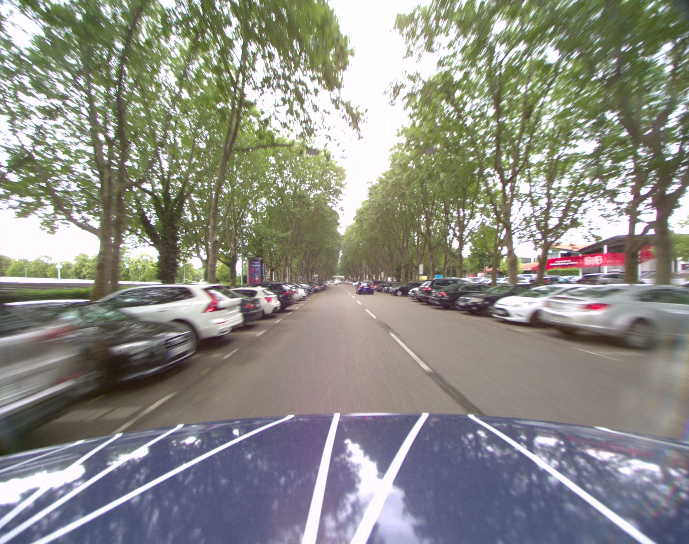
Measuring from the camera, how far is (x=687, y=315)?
6016mm

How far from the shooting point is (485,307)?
10.9m

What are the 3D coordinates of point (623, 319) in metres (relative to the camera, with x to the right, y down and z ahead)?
(6.13, 1.05, 5.90)

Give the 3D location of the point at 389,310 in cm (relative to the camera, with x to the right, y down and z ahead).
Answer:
(241, 211, 1419)

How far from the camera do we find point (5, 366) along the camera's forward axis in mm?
1999

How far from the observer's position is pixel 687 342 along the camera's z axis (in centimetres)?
593

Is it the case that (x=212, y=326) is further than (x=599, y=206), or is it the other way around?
(x=599, y=206)

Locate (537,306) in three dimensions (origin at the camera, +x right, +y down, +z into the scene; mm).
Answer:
(6243, 1148, 8627)

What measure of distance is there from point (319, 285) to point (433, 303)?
26.1 m

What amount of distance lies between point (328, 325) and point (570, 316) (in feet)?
23.1

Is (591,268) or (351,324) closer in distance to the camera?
(351,324)

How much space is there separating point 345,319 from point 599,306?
7.69 metres

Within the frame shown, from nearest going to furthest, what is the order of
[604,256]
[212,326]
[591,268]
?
[212,326], [604,256], [591,268]

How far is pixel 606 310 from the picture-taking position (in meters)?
6.07

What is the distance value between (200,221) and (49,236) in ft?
38.8

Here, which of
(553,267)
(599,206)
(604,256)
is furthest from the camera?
(553,267)

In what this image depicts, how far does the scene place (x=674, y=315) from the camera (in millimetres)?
5985

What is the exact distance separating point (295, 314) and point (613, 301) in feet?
36.8

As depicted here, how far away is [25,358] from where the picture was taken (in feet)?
7.13

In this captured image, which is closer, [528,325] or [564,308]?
[564,308]

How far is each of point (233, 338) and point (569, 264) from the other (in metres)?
57.8

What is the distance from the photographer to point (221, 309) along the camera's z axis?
6.16 metres

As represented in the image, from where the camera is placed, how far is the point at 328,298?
2451 centimetres
